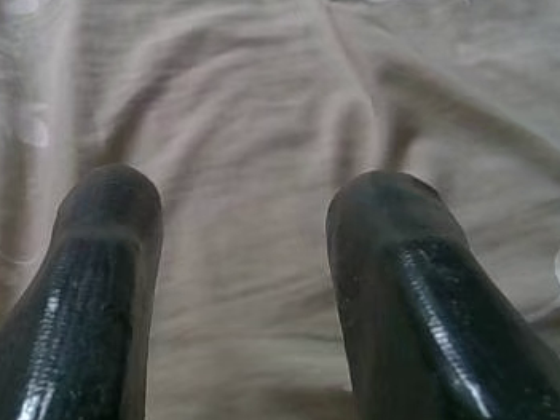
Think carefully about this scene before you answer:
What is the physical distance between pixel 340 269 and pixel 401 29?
0.28m

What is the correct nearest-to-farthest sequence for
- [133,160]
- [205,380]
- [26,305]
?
[26,305] < [205,380] < [133,160]

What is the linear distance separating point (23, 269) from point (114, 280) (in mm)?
237

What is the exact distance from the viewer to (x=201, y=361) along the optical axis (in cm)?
27.0

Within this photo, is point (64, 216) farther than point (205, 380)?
No

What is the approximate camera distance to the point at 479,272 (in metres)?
0.07

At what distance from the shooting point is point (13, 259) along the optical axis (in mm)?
284

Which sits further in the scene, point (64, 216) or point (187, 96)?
point (187, 96)

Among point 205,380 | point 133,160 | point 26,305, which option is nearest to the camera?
point 26,305

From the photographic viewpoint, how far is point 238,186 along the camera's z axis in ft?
1.01

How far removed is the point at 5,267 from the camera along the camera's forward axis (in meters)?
0.28

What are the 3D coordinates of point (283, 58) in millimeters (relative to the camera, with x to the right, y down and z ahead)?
(1, -82, 347)

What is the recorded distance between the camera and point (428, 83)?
0.34 meters

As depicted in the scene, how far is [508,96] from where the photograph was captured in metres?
0.33

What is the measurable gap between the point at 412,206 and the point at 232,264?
0.21 metres

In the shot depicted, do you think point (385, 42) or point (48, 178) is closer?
point (48, 178)

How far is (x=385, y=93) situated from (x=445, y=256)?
0.27 meters

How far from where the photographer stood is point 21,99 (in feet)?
1.07

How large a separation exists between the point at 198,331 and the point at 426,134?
14.5 cm

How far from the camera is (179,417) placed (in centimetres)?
26.2

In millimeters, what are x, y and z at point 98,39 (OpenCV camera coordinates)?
(-102, -96, 348)

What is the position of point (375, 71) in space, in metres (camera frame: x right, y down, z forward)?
(0.049, -0.072, 0.339)

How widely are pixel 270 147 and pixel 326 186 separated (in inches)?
1.34
